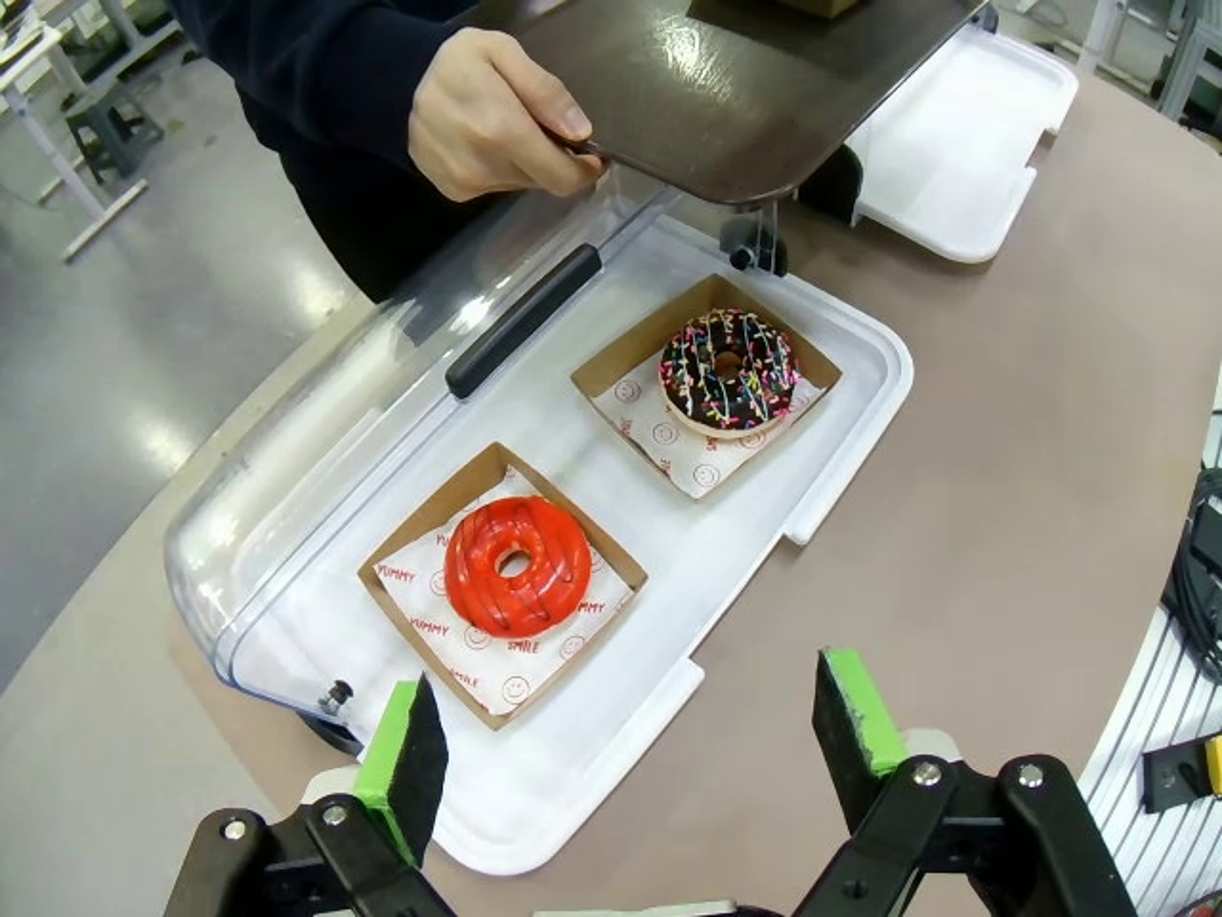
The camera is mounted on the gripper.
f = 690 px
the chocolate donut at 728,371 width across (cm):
9.2
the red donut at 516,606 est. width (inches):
3.5
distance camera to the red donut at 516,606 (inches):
15.7
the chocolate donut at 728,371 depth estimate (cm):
45.5
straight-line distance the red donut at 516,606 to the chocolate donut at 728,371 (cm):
20.6
